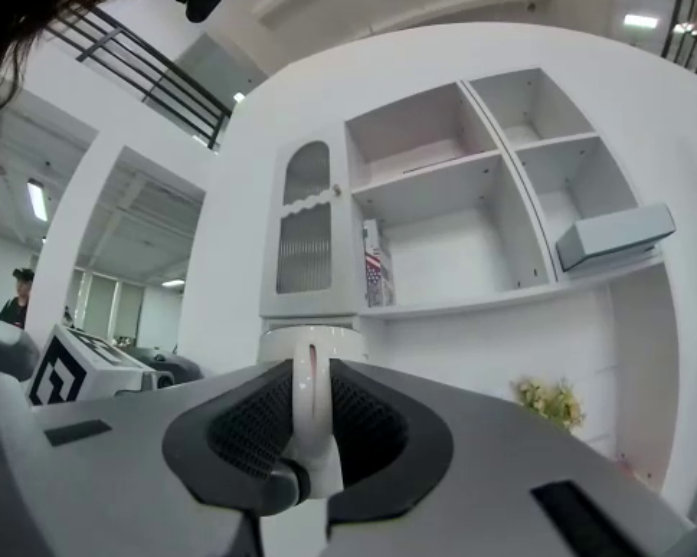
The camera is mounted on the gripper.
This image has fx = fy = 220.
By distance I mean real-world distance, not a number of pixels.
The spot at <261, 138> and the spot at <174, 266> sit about 386.8 centimeters from each other.
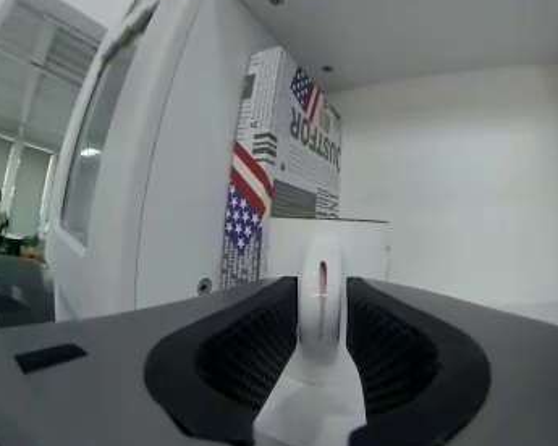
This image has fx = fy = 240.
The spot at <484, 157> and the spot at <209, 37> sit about 32.3 centimeters from each other.
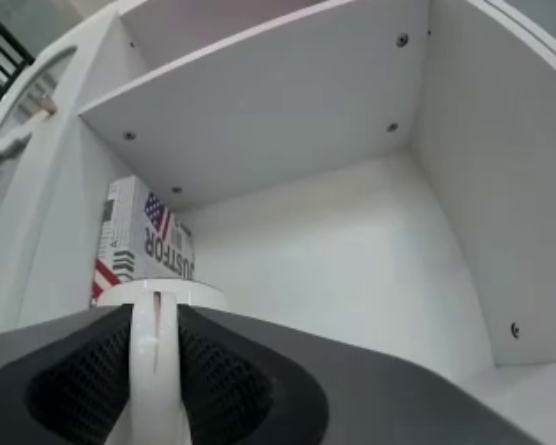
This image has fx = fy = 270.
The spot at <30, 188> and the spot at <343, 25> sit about 32.3 centimeters from each other.
